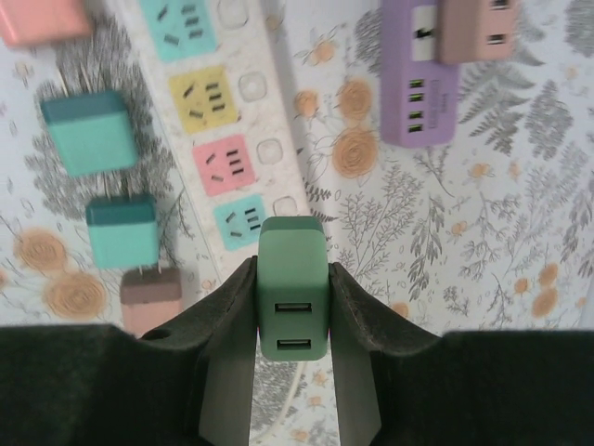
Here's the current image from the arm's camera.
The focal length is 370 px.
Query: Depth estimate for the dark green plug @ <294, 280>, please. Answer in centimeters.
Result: The depth is 12.2 cm.
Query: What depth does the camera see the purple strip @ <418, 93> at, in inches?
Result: About 10.3 in.
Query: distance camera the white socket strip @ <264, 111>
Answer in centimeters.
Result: 23.4 cm or so.
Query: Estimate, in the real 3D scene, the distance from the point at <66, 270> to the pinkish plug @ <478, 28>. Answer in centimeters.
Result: It's about 31.2 cm.
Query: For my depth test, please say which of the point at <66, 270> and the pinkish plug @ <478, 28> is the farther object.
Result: The point at <66, 270> is more distant.
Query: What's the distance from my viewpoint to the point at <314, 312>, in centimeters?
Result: Approximately 12.4 cm.
